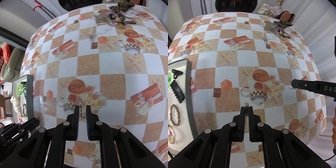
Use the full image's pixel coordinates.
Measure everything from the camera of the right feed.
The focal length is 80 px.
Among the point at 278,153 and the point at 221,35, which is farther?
the point at 221,35

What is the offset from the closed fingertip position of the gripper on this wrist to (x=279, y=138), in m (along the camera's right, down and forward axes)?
(0.035, 0.010, -0.069)

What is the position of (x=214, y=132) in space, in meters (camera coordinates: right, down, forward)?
(-0.037, 0.048, 0.062)

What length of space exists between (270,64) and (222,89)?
6.96 inches

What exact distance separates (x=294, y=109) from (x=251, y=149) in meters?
0.19

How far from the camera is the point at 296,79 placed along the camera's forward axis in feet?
0.50

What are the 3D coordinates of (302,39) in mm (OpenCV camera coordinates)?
(354, -315, 412)

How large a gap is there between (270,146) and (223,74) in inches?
8.34

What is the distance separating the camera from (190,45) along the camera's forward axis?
21.7cm

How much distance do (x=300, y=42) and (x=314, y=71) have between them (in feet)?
0.68

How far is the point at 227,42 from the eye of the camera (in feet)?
0.84

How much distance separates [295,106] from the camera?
0.813 ft

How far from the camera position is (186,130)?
14.0 cm

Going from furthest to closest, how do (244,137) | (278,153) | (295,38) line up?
(295,38) → (244,137) → (278,153)

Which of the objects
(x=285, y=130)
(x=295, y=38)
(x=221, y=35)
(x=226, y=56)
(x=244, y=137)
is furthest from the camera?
(x=295, y=38)

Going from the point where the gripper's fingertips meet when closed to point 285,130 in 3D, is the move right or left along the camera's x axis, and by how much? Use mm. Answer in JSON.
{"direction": "right", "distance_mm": 42}

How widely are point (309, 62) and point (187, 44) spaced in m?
0.60

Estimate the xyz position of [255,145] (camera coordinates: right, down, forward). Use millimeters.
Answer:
(15, 176, 181)

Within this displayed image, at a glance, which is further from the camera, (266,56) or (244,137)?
(266,56)

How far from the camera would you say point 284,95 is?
24.8 cm

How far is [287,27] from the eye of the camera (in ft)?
1.20

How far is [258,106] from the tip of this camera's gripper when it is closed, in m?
0.10

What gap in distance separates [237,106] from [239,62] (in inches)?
5.24

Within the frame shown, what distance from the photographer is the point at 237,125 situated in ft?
0.24

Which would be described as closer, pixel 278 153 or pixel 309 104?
pixel 278 153

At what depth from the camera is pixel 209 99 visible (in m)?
0.19

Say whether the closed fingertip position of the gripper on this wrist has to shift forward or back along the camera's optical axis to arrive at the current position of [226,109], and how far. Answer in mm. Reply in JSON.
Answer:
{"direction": "forward", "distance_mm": 67}
